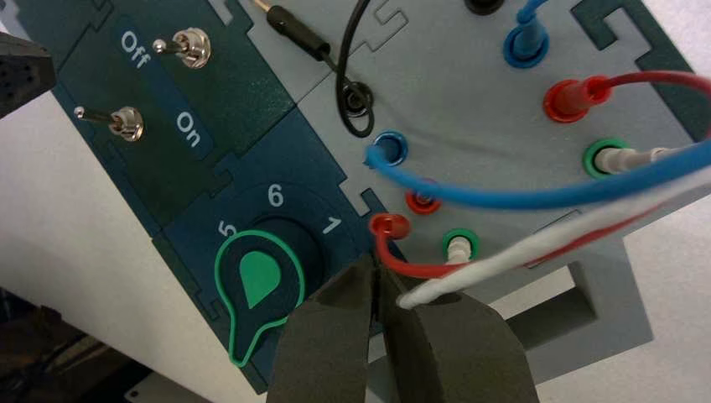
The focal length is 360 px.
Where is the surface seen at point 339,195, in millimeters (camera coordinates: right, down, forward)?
(-6, -2, 156)

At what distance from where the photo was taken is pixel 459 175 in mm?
139

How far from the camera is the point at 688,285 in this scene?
0.163 m

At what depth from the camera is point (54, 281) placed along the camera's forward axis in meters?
0.350

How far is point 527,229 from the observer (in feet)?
0.444

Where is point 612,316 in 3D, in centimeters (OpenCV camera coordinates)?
(9.6, 4.4, 13.1)

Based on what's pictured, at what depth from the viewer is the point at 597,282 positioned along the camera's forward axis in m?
0.130

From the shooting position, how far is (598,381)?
7.27 inches

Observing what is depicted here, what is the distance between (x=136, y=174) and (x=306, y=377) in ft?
0.546

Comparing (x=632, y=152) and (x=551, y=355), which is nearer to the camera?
(x=632, y=152)

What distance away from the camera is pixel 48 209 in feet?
1.080

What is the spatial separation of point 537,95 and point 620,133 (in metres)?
0.030

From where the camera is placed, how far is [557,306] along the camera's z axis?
0.480ft

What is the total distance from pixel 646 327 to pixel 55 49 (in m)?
0.298

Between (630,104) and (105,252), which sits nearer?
(630,104)

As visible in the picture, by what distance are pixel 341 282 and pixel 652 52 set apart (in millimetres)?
123

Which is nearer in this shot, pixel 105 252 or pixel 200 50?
pixel 200 50
